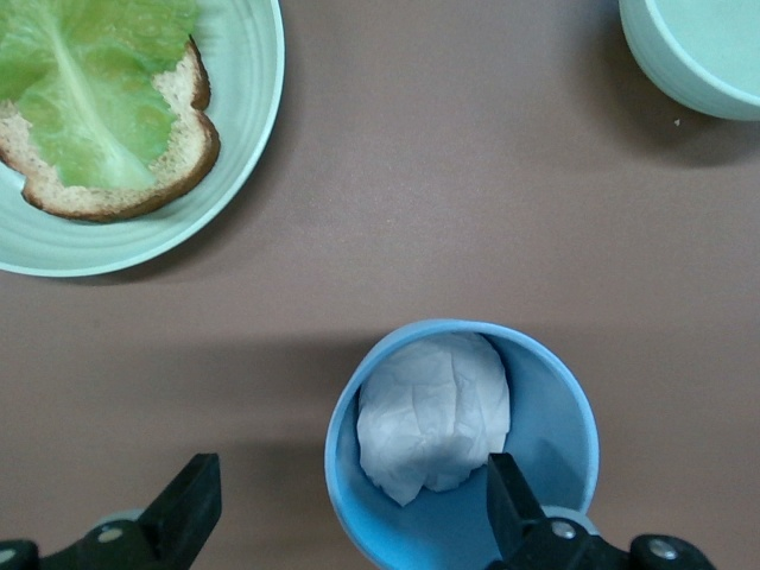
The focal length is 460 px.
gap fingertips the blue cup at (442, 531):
4.3 cm
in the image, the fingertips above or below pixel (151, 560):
above
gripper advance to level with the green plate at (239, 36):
7.3 cm
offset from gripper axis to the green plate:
6.0 cm to the left, 18.0 cm up
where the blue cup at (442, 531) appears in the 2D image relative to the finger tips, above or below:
below
